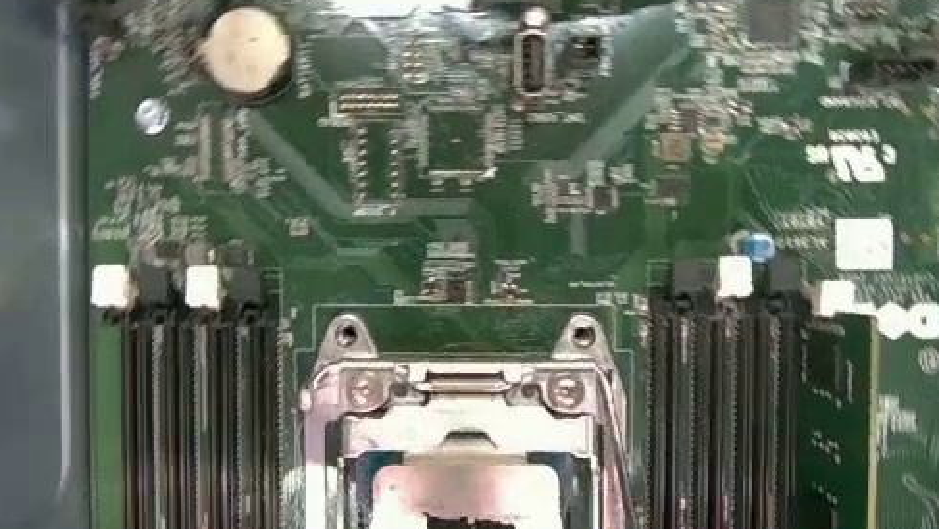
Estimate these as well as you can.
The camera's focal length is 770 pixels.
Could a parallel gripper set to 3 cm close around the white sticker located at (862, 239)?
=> yep
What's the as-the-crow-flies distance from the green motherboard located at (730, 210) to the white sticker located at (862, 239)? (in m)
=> 0.032 m
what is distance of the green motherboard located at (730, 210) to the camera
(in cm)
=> 18.1 cm
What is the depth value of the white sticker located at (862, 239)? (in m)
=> 0.180 m
